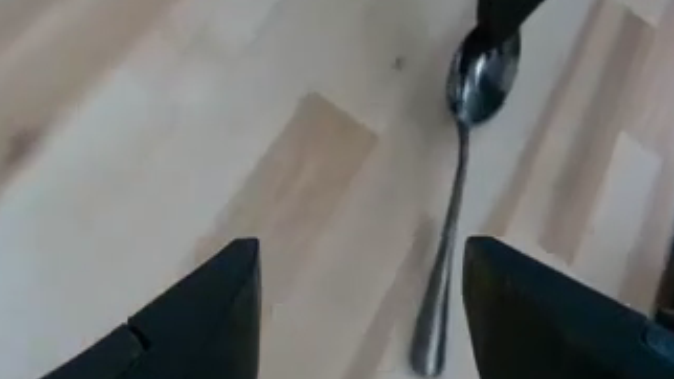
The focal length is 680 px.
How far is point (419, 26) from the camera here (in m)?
0.417

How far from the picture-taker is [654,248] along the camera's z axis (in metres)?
0.418

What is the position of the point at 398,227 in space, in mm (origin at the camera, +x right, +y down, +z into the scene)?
(32, 20, 364)

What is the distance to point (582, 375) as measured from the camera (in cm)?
7.2

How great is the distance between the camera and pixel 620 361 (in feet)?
0.224

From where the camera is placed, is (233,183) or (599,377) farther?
(233,183)

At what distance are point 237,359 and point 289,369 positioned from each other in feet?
0.801

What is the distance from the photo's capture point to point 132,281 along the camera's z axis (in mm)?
307

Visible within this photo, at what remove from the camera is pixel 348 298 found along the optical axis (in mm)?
341

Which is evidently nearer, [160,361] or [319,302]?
[160,361]

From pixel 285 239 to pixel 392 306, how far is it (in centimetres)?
6.4

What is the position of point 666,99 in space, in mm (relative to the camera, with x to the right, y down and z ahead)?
(222, -61, 467)

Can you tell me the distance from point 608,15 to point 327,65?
0.730ft

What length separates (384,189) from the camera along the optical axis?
0.369m

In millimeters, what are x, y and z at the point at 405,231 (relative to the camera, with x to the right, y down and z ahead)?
(35, 22, 365)

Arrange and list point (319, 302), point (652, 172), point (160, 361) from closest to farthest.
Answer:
1. point (160, 361)
2. point (319, 302)
3. point (652, 172)

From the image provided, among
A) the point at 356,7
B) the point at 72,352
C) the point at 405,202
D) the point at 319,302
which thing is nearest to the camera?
the point at 72,352

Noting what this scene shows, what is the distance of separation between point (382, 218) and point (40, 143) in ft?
0.574

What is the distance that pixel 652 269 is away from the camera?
411mm

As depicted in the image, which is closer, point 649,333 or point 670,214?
point 649,333

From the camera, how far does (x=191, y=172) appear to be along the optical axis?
1.098 feet

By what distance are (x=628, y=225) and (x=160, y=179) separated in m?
0.277

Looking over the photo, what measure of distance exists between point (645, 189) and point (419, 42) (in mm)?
168
